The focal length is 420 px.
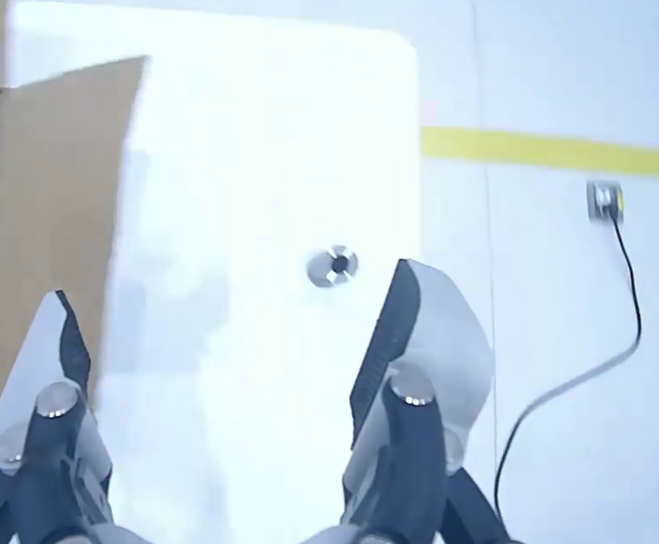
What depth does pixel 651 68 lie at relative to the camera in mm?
1514

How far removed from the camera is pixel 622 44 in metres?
1.49

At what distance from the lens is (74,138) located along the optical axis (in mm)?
212

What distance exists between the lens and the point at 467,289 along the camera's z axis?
3.799 feet

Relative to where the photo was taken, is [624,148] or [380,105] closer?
[380,105]

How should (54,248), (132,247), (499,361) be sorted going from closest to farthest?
(54,248)
(132,247)
(499,361)

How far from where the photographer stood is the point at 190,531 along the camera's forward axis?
0.39 metres

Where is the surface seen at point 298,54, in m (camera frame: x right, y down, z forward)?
(-0.036, -0.242, 0.468)

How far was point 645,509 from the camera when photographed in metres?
1.23

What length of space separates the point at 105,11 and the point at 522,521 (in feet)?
4.39

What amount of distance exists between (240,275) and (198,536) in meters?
0.26

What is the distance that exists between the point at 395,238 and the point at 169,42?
332 millimetres

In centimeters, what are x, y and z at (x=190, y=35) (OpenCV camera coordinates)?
(-15.2, -25.9, 43.4)

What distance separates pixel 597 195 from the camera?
1350mm

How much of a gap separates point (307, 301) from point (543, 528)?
1.05 meters

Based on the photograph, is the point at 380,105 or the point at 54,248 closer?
the point at 54,248

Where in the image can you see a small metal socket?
(331, 266)

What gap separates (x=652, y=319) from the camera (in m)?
1.34
